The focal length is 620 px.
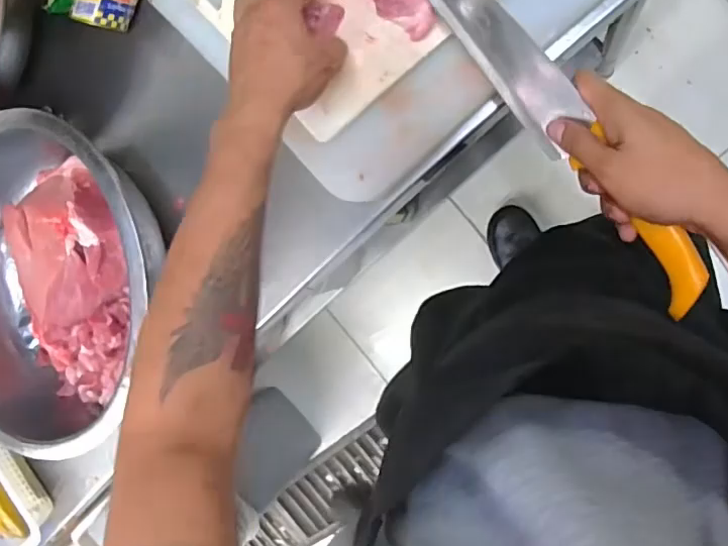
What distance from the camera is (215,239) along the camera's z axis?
392 millimetres

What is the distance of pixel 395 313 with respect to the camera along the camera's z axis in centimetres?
143.4

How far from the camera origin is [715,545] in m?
0.202

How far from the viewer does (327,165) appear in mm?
535

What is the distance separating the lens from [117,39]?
619mm

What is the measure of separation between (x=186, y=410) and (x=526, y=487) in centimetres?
21.3

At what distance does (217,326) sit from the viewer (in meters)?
0.382

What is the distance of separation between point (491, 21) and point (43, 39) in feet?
1.792

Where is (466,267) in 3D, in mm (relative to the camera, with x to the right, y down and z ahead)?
(230, -14, 1379)

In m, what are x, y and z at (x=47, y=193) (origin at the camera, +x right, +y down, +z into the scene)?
(-0.320, -0.090, 0.570)

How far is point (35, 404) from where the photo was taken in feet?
2.224

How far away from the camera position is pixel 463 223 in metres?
1.368

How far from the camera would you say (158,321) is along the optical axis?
1.234 ft

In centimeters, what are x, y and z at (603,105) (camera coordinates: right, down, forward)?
(15.4, -11.2, 37.0)
